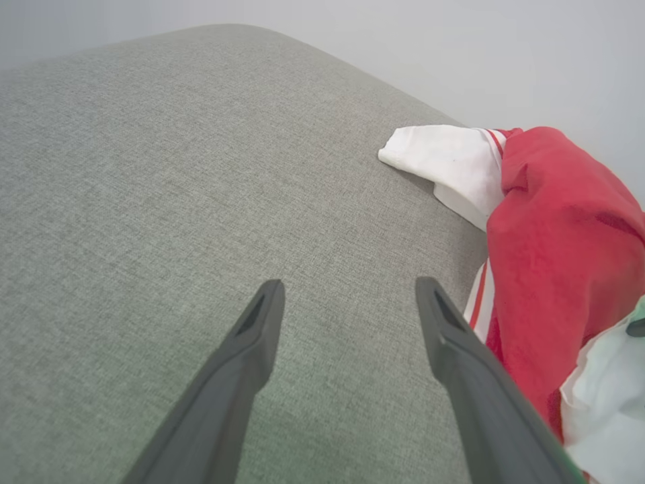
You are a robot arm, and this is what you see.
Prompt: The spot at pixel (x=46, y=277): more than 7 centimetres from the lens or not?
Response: Yes.

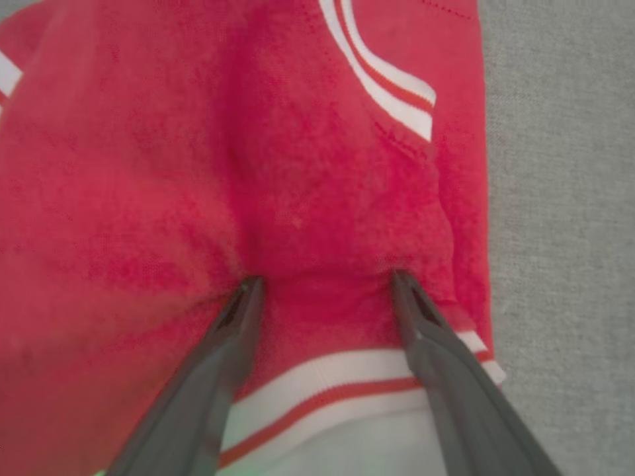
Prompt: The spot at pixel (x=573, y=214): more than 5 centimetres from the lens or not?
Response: Yes.

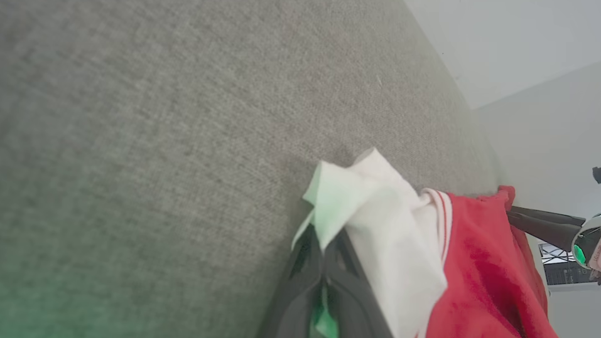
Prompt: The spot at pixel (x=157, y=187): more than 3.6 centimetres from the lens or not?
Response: Yes.

